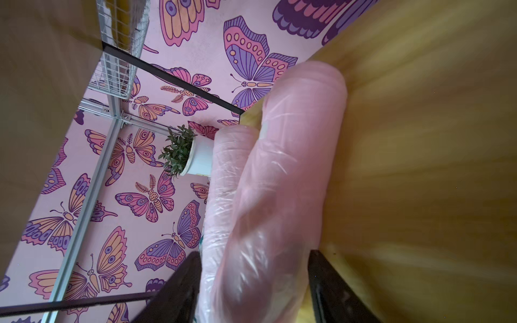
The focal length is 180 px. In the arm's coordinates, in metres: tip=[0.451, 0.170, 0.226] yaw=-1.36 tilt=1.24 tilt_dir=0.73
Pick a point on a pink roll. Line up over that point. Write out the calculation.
Pink roll: pixel (261, 277)
Spot straight below the gripper: (308, 263)
Offset right in the image ~ 0.012 m (measured parallel to the ground, though from here the point appears left of the landing spot)
Offset up in the image ~ -0.006 m
Image right, in the arm's axes = (cos(yaw), sin(yaw)) = (cos(-1.36), sin(-1.36)) = (0.209, -0.978)
Image up, in the arm's axes = (-sin(yaw), cos(yaw)) = (0.978, 0.209)
Move = offset right * image right + offset up * image up = 0.012 * (0.209, -0.978) + (-0.006) * (0.978, 0.209) = (-0.003, -0.013) m
Target = tip + move = (0.451, 0.170) + (-0.003, -0.013) = (0.448, 0.157) m
Distance to move = sqrt((-0.003)**2 + (-0.013)**2) = 0.013 m
Lined up before the move (within 0.02 m)? 0.013 < 0.02, so yes
